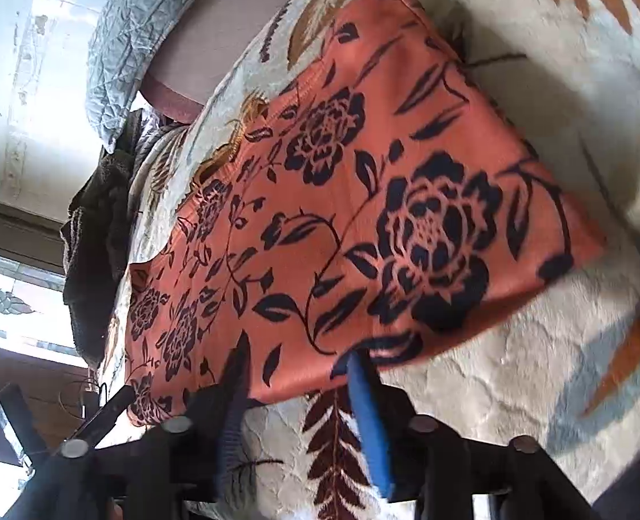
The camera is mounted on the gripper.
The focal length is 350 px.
**Checking: how far is the spot at pixel <13, 431> from my camera right now? In cm, please.**
About 18.9cm.

**Let me know the depth of the spot at pixel <227, 354>. In cm, please.**
Maybe 21.7cm.

**Distance of the spot at pixel <306, 2> from camera < 90cm? Return a boolean.**
true

